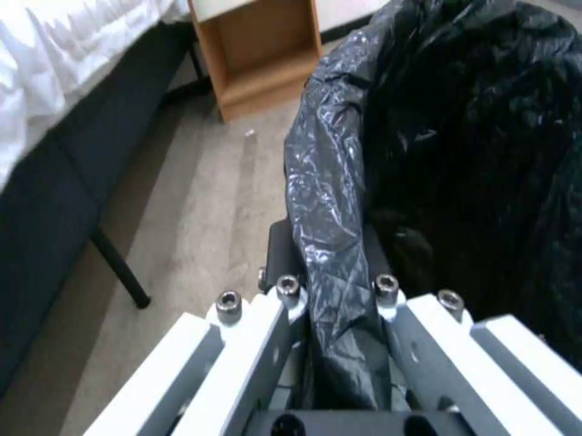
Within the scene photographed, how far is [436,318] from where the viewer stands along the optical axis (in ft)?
0.257

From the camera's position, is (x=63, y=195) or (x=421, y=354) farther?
(x=63, y=195)

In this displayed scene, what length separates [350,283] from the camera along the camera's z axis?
9.2 cm

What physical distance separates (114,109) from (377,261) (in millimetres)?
684

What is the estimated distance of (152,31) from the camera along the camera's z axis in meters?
0.866

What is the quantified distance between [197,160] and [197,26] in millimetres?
332

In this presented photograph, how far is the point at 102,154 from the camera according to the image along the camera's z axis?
22.26 inches

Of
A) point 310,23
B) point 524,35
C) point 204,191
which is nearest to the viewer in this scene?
point 524,35

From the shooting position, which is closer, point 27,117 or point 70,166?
point 27,117

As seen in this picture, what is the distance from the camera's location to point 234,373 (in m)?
0.069

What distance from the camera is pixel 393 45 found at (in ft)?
0.478

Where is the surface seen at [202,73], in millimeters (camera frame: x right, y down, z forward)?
(-418, -515, 1427)

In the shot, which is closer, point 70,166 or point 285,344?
point 285,344

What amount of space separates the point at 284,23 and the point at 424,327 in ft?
4.343

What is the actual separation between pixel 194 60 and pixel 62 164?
41.62 inches

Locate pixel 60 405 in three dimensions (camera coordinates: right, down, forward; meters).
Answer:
(-0.422, 0.264, 0.541)

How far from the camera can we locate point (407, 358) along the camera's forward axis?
8.6cm

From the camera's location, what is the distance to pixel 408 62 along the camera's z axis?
158 mm

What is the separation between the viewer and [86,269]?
0.780 meters

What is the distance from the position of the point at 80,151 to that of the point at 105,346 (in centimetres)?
30.0

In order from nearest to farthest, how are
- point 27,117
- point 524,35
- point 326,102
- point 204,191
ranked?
point 326,102
point 524,35
point 27,117
point 204,191

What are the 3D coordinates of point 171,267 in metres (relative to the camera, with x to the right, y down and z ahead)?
(-0.280, 0.092, 0.701)

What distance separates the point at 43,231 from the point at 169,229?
0.386 meters
